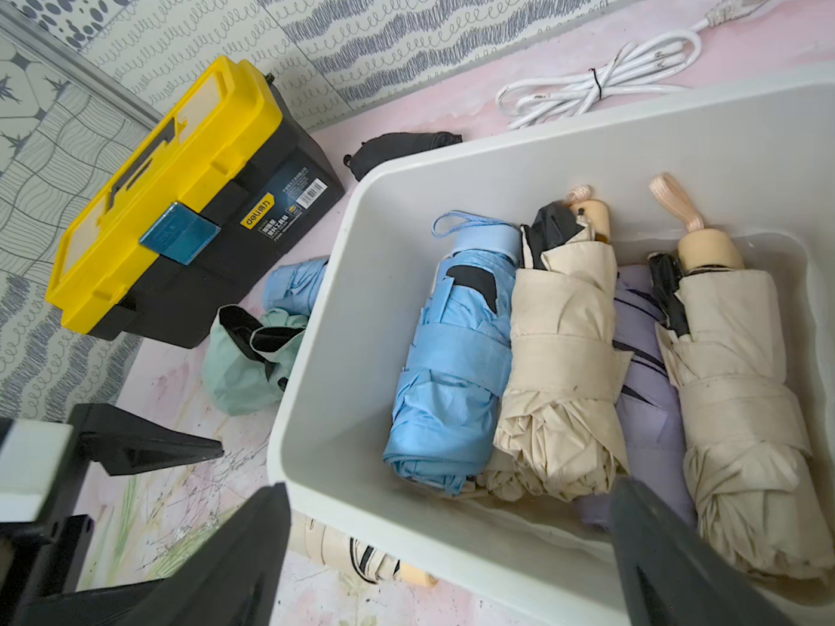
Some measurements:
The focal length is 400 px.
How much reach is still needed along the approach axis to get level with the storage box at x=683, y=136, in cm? Along the tool axis, the storage box at x=683, y=136 sits beyond the tool tip by 14.9 cm.
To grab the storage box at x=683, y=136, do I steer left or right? Relative to the gripper, the storage box at x=683, y=136 is on the right.
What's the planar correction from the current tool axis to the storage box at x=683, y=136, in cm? In the end effector's frame, pointing the fingers straight at the storage box at x=683, y=136 calls for a shift of 11.8 cm to the right and 5.6 cm up.
